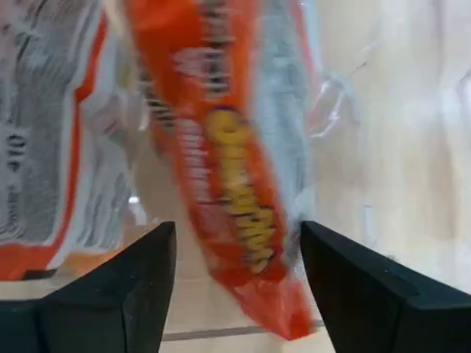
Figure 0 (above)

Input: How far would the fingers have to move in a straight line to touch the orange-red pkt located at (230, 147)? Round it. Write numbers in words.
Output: Three centimetres
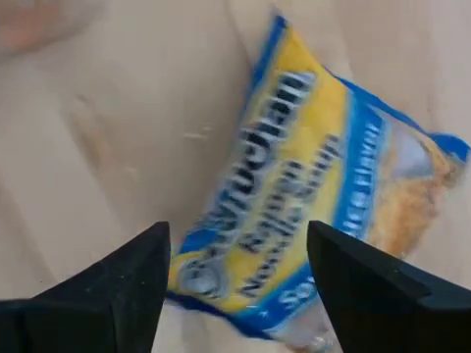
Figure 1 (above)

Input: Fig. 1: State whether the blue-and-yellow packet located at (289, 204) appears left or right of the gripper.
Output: Right
